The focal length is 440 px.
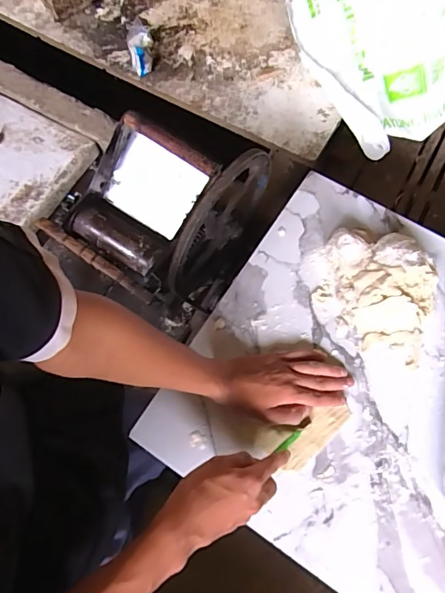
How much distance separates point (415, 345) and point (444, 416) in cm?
9.7

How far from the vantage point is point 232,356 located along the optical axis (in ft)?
2.049

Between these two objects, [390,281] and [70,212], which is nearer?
[390,281]

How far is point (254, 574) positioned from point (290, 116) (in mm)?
1292

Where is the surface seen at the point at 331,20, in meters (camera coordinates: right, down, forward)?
(0.246, -0.622, 0.920)

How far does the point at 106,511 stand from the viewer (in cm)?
53.0

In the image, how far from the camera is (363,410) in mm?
595

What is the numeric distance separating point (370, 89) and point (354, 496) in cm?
83.0

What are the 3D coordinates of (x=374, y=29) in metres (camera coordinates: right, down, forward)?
(0.336, -0.589, 0.898)

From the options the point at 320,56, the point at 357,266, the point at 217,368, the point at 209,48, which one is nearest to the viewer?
the point at 217,368

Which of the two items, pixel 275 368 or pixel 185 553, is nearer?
pixel 185 553

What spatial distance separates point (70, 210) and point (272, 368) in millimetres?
382

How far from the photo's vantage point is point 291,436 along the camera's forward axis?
568mm

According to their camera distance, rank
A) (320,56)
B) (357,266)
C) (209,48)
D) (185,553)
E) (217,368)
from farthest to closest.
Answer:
(209,48), (320,56), (357,266), (217,368), (185,553)

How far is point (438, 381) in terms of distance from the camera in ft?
1.977

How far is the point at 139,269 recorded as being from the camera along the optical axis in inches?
26.28

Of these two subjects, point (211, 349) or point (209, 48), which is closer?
point (211, 349)

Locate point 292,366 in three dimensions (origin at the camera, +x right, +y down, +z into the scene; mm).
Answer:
(95, 87, 587)

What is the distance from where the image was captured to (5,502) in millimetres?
389

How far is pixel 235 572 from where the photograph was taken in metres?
1.395

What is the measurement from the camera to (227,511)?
18.42 inches

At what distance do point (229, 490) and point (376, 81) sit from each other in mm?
905

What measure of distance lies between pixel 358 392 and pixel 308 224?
0.842ft
